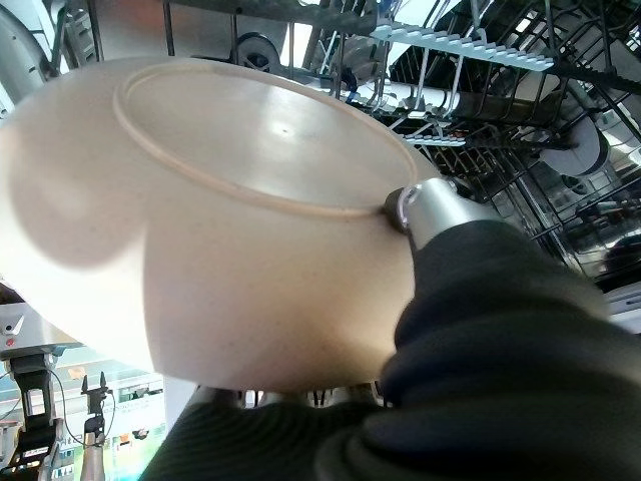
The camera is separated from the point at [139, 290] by 0.074 m.
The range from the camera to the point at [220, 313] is 0.075 m.
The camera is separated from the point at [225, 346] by 0.075 m.
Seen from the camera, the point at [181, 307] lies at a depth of 0.074 m.
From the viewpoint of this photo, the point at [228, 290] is 0.075 m away.
